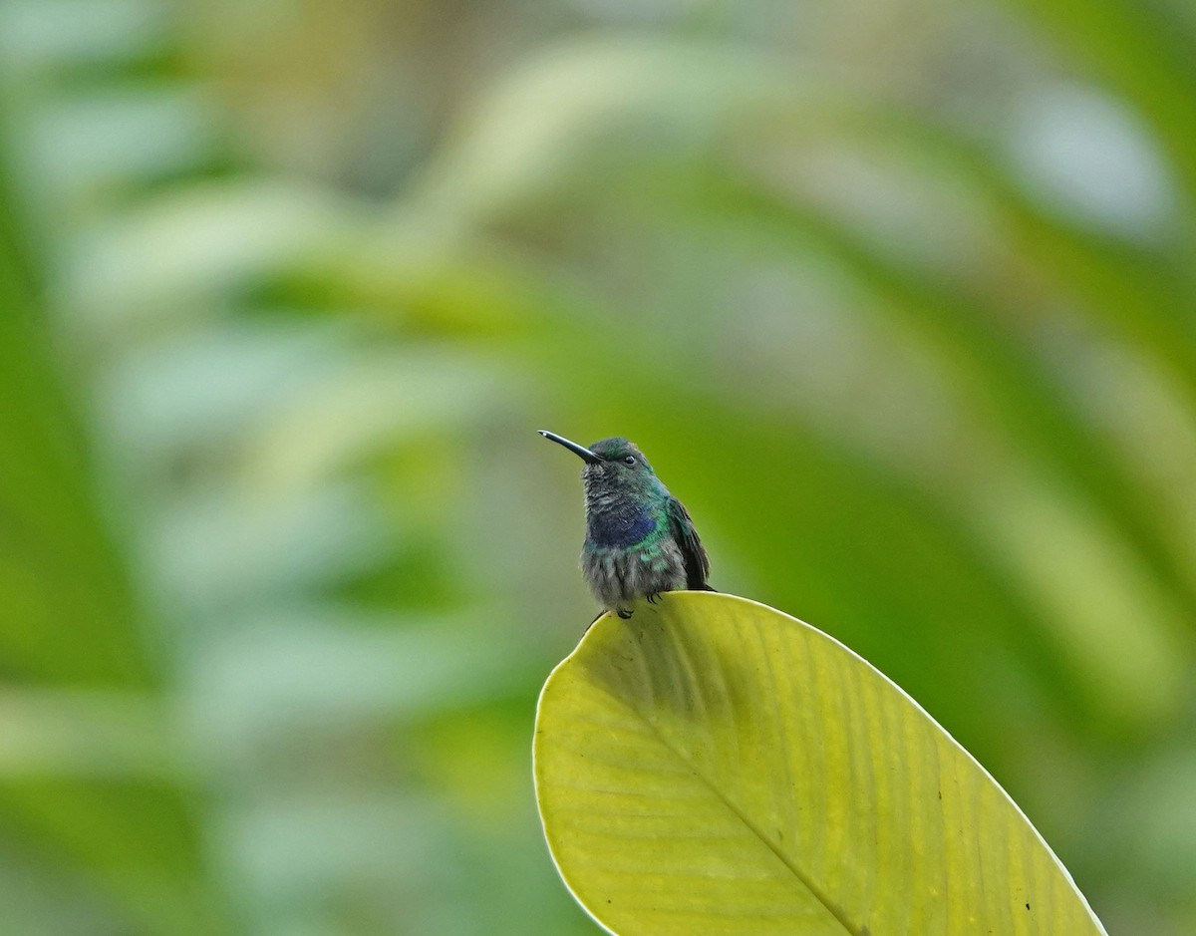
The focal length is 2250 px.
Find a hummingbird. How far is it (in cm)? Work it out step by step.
Location: (633, 528)
Edge pixels: (597, 442), (659, 595)
Apparent size = √((659 - 597)² + (595 - 442)²) = 165 px
Physical size ≈ 5.0 cm
Depth = focal length · physical size / apparent size = 2250 · 5.0 / 165 = 68.2 cm
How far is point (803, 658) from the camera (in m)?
0.53
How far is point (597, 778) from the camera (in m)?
0.55
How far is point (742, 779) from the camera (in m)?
0.55
